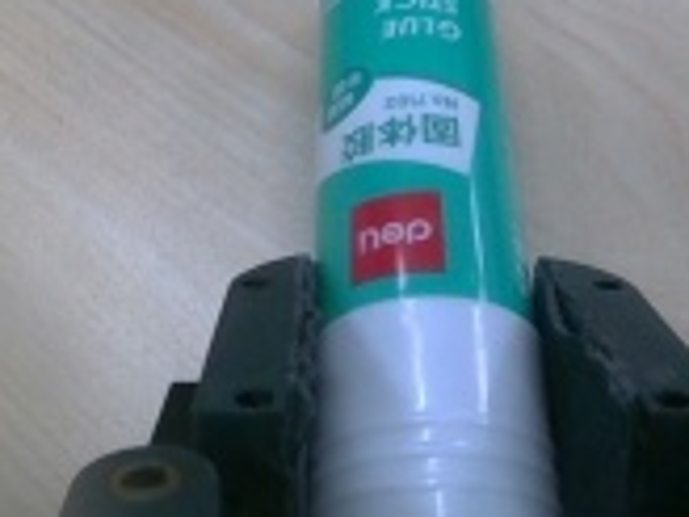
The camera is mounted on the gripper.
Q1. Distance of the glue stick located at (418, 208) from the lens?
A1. I'd estimate 3.7 in.

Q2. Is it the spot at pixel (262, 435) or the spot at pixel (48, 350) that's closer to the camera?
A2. Looks like the spot at pixel (262, 435).

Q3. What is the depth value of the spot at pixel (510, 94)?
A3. Maybe 5.6 in.

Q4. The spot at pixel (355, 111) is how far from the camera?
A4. It's about 4.2 in away.

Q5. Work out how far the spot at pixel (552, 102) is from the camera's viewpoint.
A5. It's about 5.5 in away.

